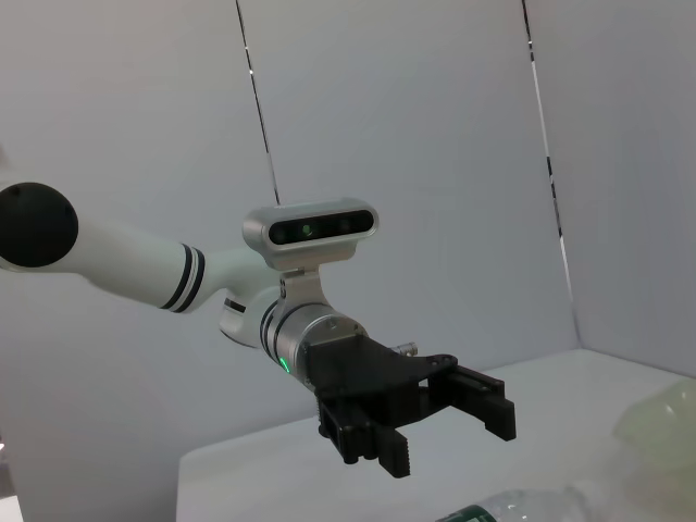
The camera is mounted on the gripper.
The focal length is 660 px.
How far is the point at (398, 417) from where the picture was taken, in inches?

Approximately 15.1in.

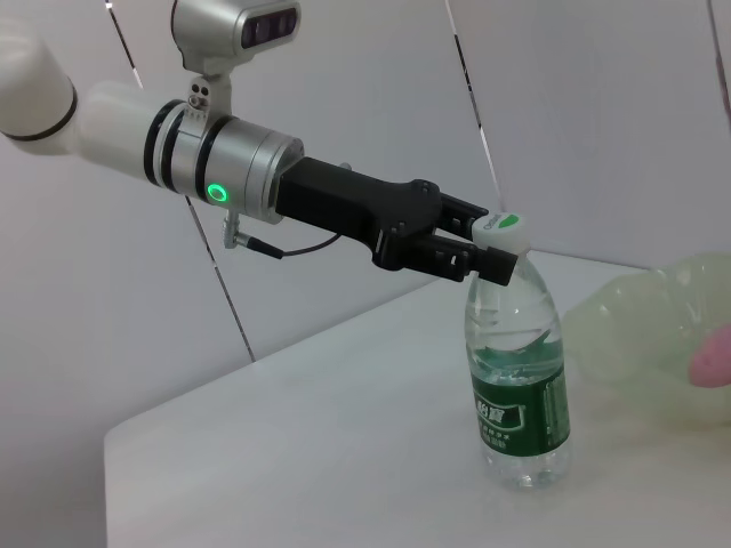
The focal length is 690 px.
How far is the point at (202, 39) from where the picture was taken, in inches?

Approximately 14.7in.

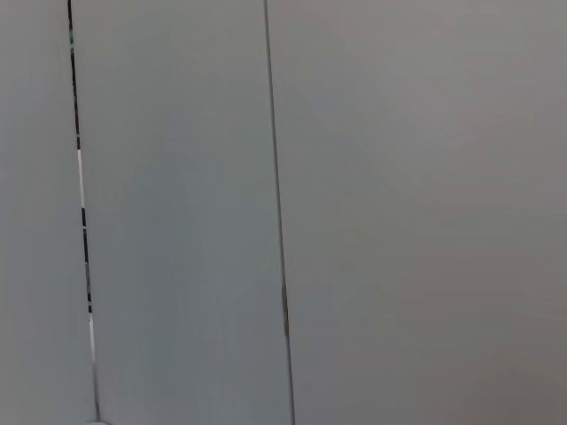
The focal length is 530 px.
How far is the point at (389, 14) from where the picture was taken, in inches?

Approximately 15.9in.

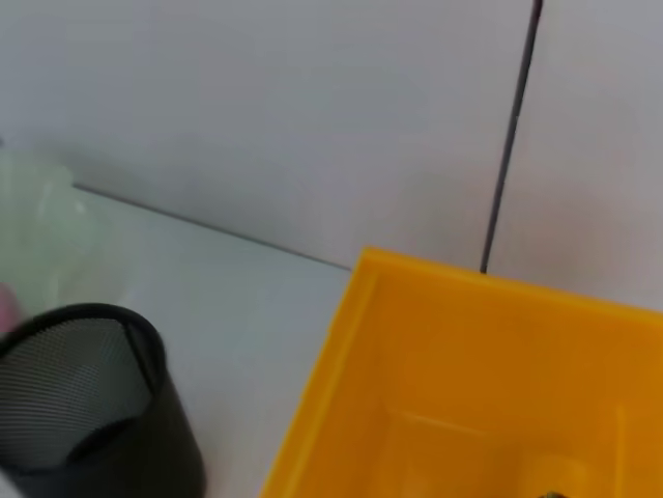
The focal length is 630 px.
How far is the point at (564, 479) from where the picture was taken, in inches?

Approximately 13.2in.

